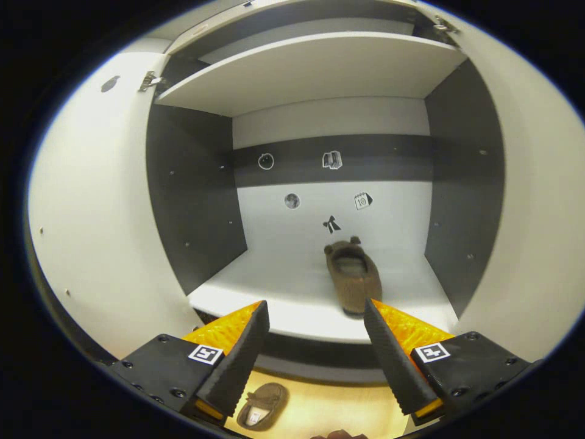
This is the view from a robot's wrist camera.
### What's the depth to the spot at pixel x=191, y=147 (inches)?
About 14.2 inches

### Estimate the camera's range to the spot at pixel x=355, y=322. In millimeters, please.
About 244 millimeters

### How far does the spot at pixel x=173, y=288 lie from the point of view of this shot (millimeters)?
About 302 millimeters

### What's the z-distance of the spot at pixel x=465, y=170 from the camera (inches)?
About 7.6 inches

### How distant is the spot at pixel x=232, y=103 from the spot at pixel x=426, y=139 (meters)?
About 0.455 meters

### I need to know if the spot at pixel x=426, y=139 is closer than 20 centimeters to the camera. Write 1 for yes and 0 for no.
0

